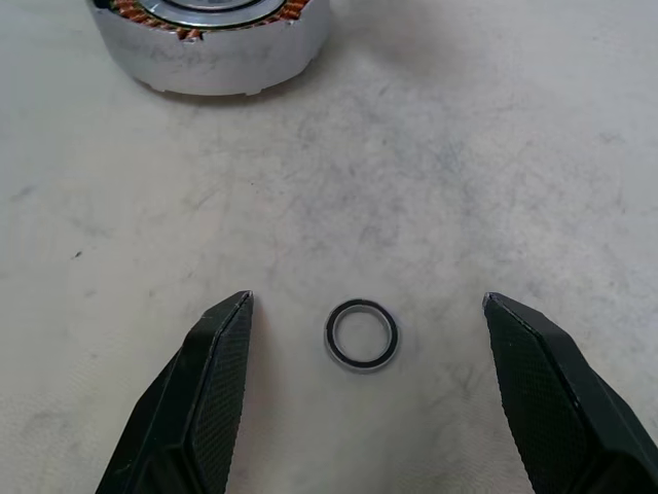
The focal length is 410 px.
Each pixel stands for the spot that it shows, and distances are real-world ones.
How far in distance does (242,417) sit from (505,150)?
120 millimetres

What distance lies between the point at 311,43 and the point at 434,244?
3.31 inches

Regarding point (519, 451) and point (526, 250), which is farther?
point (526, 250)

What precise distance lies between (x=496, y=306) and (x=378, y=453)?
0.149ft

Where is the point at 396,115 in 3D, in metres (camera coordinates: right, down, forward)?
(0.026, -0.047, 0.146)

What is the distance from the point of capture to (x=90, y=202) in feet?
0.399

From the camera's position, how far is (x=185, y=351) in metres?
0.077

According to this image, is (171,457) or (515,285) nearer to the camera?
(171,457)

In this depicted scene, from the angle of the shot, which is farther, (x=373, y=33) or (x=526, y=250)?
(x=373, y=33)

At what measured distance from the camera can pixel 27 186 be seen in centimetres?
12.2

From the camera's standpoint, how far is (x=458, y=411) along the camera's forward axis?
9.9 cm

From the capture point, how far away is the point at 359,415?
9.8 centimetres

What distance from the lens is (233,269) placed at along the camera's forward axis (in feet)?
0.375

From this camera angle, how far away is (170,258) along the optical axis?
115 mm

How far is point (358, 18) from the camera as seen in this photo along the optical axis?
0.173 metres

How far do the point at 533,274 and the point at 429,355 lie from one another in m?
0.042

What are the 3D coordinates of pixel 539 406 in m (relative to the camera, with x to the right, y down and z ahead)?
(0.040, 0.030, 0.076)
